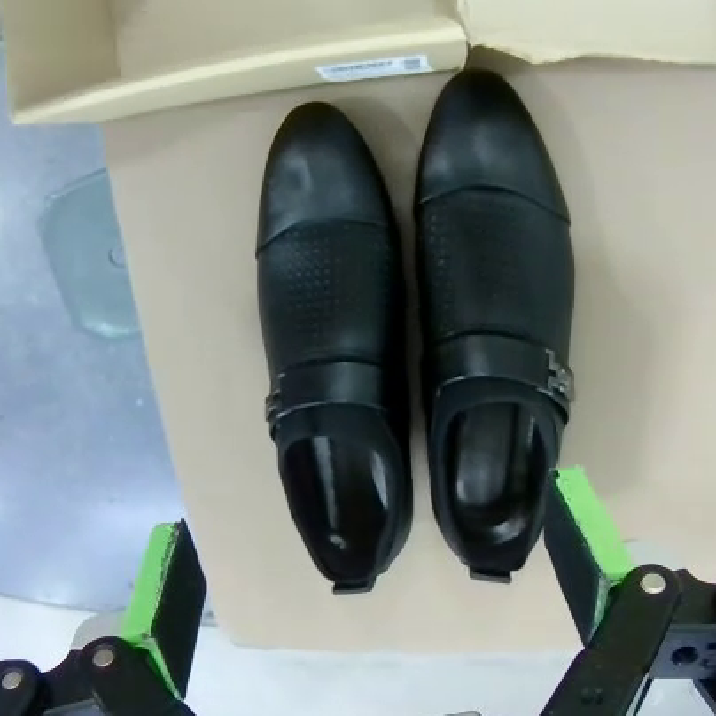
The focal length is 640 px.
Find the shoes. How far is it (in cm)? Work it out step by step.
Location: (334, 319)
Opposite edges: (323, 103), (343, 593)
Size in the image = √((343 - 323)² + (593 - 103)²) = 490 px
Real size ≈ 27.7 cm
Distance from the camera = focal length · real size / size in the image = 640 · 27.7 / 490 = 36.2 cm
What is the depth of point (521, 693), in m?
1.569
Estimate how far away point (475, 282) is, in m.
0.310
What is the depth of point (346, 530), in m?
0.342
